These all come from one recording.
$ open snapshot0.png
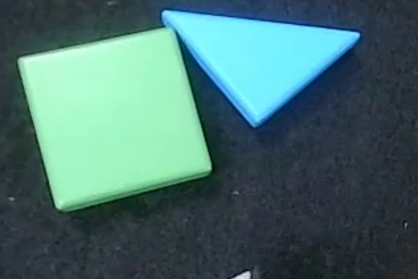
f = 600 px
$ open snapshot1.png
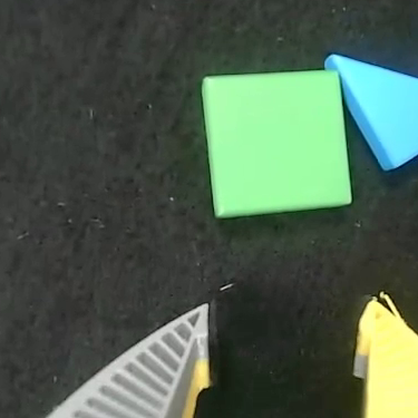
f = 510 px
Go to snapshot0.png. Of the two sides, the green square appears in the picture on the left.
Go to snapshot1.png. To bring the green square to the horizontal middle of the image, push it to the left.
